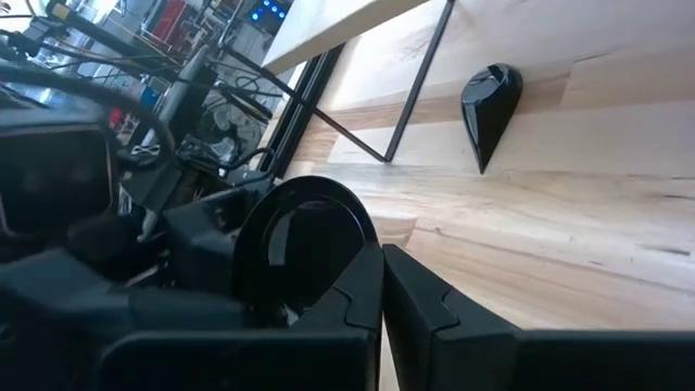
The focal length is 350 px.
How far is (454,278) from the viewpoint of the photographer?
0.240m

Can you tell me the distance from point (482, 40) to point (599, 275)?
22.9 cm

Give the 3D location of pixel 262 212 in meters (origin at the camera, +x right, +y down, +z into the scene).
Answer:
(-0.030, 0.005, 0.123)

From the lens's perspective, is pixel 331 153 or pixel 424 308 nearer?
pixel 424 308

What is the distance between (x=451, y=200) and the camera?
0.885 feet

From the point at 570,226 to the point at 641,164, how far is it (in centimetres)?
4.6

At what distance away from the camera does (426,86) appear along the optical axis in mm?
353

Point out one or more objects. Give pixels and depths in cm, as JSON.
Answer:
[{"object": "round dish", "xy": [304, 244], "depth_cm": 12.0}]

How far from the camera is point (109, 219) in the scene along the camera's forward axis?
166mm

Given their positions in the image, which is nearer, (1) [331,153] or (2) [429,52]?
(2) [429,52]

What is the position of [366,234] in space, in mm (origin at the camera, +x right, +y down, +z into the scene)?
(6, 12, 114)

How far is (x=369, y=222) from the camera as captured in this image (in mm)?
113

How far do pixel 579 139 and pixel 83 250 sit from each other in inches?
10.67

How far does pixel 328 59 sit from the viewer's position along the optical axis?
56.1 cm

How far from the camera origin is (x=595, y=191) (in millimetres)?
193

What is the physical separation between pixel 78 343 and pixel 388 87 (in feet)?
1.225

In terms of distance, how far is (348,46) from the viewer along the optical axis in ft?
1.817

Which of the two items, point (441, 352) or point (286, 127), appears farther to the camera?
point (286, 127)
